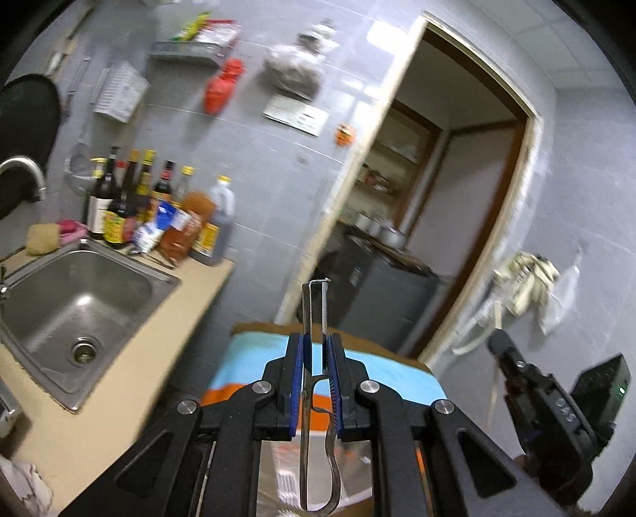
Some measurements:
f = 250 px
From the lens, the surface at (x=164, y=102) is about 21.0 in away.
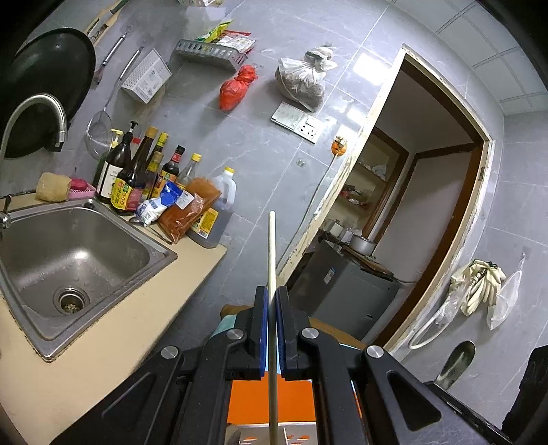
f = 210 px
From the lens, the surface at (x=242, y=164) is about 26.4 in away.
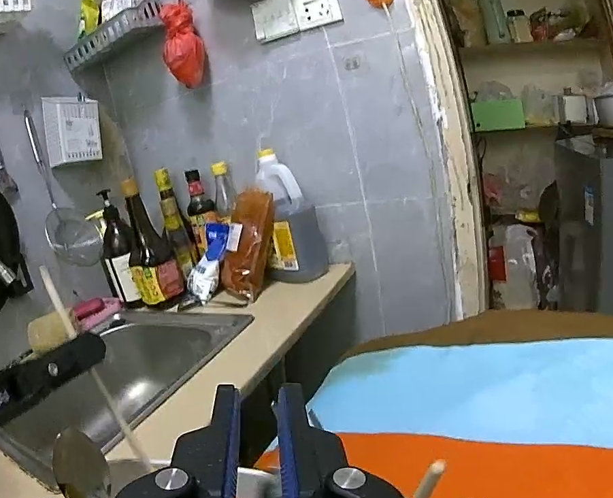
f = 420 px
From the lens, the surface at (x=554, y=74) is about 62.7 in away.
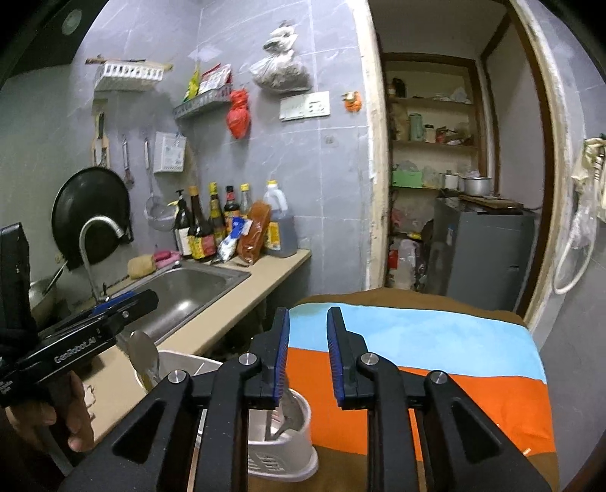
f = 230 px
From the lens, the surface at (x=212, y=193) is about 33.3 in away.
